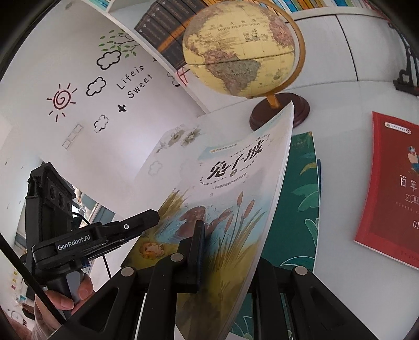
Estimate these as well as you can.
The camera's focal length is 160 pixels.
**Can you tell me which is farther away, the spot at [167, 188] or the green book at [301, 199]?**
The spot at [167, 188]

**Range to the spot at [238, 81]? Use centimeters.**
About 19.3 cm

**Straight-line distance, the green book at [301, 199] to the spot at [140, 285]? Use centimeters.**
About 14.2 cm

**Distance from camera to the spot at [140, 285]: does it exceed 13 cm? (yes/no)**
No

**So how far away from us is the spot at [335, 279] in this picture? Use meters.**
About 0.109 m

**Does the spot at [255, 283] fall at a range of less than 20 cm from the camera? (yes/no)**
Yes

